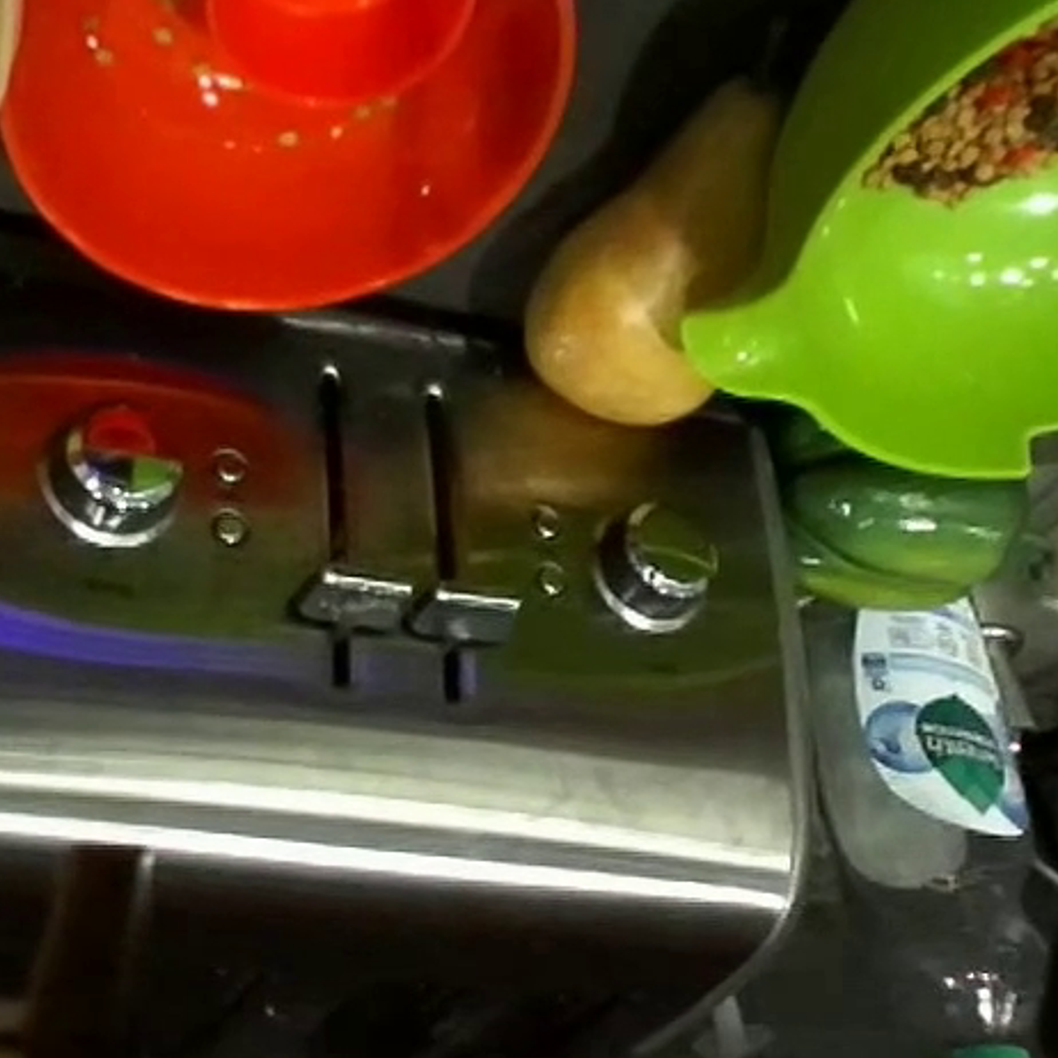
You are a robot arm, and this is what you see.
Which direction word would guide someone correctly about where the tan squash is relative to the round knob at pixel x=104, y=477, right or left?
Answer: right
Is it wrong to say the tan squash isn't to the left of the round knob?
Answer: no
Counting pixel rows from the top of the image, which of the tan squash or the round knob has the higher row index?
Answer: the round knob
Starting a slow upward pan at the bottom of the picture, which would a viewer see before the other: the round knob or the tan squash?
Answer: the round knob
